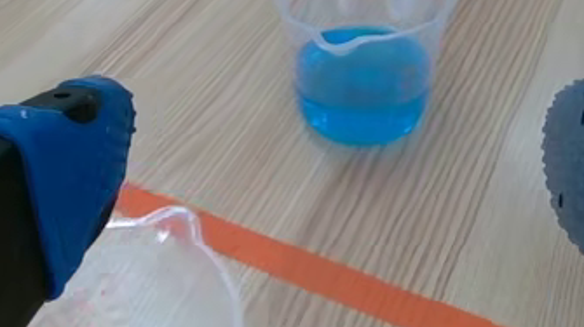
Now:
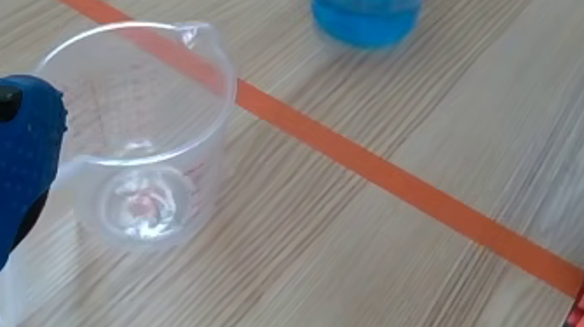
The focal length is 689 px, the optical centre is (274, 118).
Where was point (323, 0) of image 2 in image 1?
[312, 101]
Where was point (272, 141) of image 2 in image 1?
[293, 306]
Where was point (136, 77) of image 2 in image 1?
[104, 288]
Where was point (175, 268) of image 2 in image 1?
out of view
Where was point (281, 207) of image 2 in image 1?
out of view
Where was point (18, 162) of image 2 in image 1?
on the gripper
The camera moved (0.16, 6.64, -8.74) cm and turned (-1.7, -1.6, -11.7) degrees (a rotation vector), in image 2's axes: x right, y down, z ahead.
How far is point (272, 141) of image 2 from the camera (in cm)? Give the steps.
Match in image 1: (293, 306)
Lens distortion: small
Corrected for the turn = (293, 306) rotated by (1.7, 1.6, 11.7) degrees = (276, 286)
Parallax in y = 286 − 141 = 145 px
Pixels from centre = 286 − 118 = 168 px
Depth = (focal length × move down − pixels from centre × move ahead) ÷ parallax = (689 × 6.64 − 168 × (-8.74)) ÷ 145 = (4574.96 − (-1468.32)) ÷ 145 = 6043.28 ÷ 145 = 41.7 cm
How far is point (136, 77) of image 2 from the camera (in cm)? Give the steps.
Match in image 1: (104, 288)
Lens distortion: small
Corrected for the turn = (104, 288) rotated by (1.7, 1.6, 11.7) degrees = (97, 230)
Parallax in y = 230 − 77 = 153 px
Pixels from centre = 230 − 118 = 112 px
Depth = (focal length × move down − pixels from centre × move ahead) ÷ parallax = (689 × 6.64 − 112 × (-8.74)) ÷ 153 = (4574.96 − (-978.88)) ÷ 153 = 5553.84 ÷ 153 = 36.3 cm
